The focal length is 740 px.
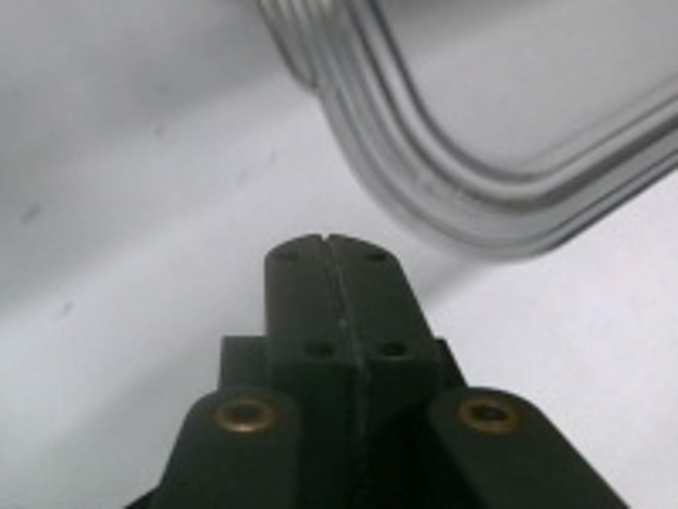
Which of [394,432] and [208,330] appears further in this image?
[208,330]

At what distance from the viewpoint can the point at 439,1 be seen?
0.711 feet

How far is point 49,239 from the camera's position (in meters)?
0.155

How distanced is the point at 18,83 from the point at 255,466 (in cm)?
12.2

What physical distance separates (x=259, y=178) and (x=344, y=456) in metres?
0.109

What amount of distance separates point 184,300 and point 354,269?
0.073 m

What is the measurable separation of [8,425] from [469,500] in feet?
0.383

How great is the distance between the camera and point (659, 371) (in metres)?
0.252

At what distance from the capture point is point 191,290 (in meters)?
0.171

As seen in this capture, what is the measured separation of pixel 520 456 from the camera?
0.069m

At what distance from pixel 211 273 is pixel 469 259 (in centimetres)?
7.8

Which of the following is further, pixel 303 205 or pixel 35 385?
pixel 303 205

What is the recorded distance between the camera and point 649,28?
264 mm

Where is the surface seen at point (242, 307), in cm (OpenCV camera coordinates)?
(-2.4, 1.3, 17.8)

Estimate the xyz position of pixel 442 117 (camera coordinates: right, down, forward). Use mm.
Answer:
(29, -39, 215)

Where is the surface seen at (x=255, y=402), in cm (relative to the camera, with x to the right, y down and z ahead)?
(-0.9, 1.5, 7.5)

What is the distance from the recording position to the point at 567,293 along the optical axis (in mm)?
234

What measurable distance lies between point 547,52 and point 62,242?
0.529 ft

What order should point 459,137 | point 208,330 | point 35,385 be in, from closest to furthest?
point 35,385 → point 208,330 → point 459,137

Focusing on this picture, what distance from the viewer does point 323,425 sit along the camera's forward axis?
8.3 cm

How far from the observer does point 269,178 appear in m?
0.184

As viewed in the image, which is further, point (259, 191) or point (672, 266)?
point (672, 266)

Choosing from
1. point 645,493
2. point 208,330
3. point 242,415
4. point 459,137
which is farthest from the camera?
point 645,493
